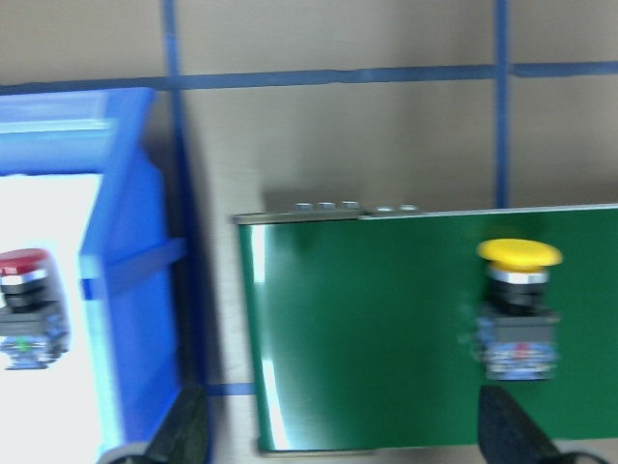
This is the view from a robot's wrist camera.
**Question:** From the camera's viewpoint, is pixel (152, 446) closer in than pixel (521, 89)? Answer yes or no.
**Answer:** yes

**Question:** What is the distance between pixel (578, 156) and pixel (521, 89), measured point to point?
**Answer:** roughly 6.6 centimetres

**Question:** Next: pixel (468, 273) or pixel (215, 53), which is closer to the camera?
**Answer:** pixel (468, 273)

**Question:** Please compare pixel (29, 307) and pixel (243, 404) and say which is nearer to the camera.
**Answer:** pixel (29, 307)

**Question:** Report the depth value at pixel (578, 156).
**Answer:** roughly 33.4 centimetres

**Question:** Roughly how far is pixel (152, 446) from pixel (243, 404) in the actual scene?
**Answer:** roughly 26.7 centimetres

